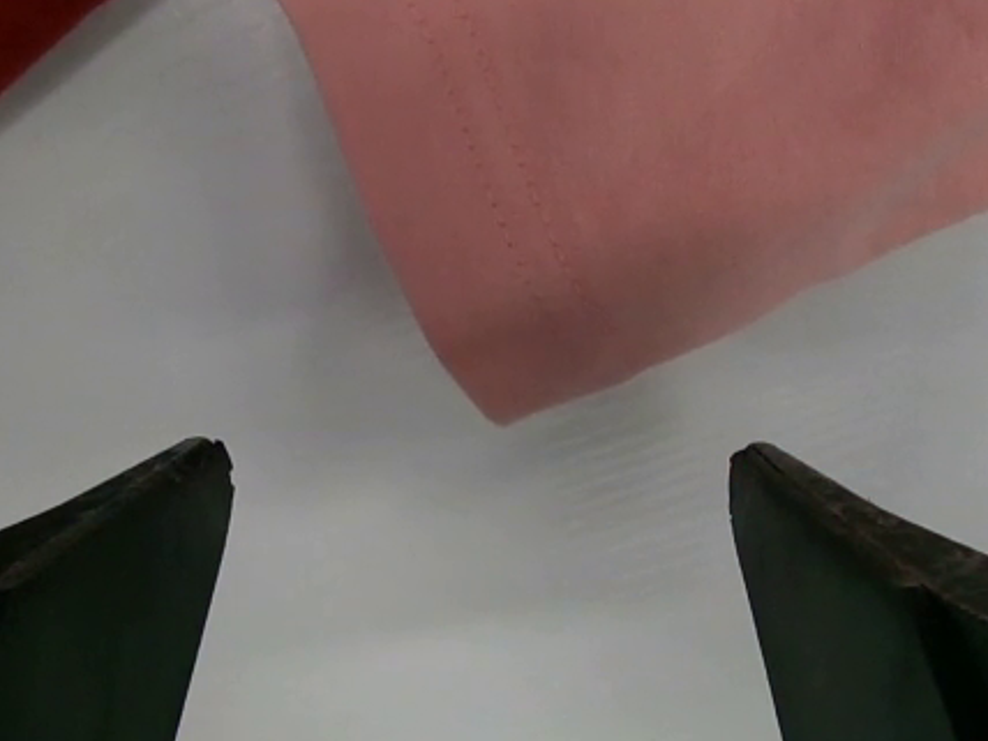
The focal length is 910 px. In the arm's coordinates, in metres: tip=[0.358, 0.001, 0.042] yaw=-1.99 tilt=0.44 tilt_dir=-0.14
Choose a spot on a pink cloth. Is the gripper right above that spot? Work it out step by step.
Pink cloth: pixel (663, 51)
Where the gripper would land: (483, 434)
Offset right in the picture ≈ 0.026 m
Offset up in the picture ≈ 0.062 m
Picture right, in the arm's axes = (cos(yaw), sin(yaw)) = (cos(-1.99), sin(-1.99)) = (-0.407, -0.913)
Picture up, in the arm's axes = (-sin(yaw), cos(yaw)) = (0.913, -0.407)
Move = offset right × picture right + offset up × picture up = 0.026 × (-0.407, -0.913) + 0.062 × (0.913, -0.407) = (0.046, -0.049) m
Goal = tip + move = (0.358, 0.001) + (0.046, -0.049) = (0.404, -0.048) m
Length of the move = √(0.046² + (-0.049)²) = 0.067 m
Lined up (within 0.02 m)? 0.067 ≥ 0.02, so no
